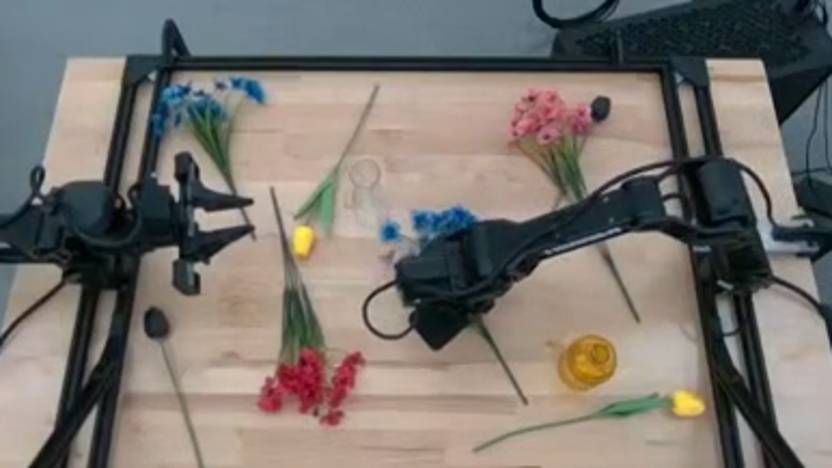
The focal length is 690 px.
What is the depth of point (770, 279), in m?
0.926
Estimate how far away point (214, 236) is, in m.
0.863
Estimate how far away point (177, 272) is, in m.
0.826
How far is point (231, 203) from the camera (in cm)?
89.2
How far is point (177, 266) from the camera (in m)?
0.830
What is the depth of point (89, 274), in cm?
91.2
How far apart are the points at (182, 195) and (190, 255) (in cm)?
8.4
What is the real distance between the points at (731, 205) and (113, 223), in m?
0.693
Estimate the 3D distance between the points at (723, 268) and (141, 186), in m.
0.745
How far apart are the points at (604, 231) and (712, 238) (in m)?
0.106
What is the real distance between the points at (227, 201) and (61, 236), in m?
0.200
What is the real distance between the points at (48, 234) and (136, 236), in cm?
11.1
